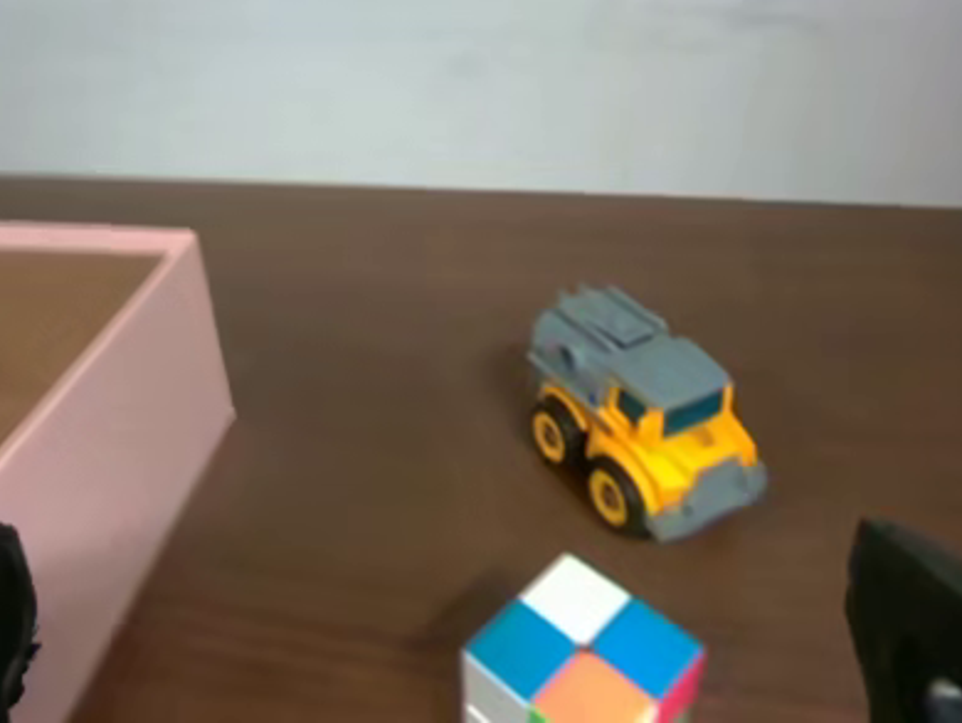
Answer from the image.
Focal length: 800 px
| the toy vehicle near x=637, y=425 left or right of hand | right |
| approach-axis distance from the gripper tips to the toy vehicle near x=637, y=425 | 0.186 m |
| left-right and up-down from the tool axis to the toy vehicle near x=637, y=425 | right by 0.083 m, then down by 0.110 m |
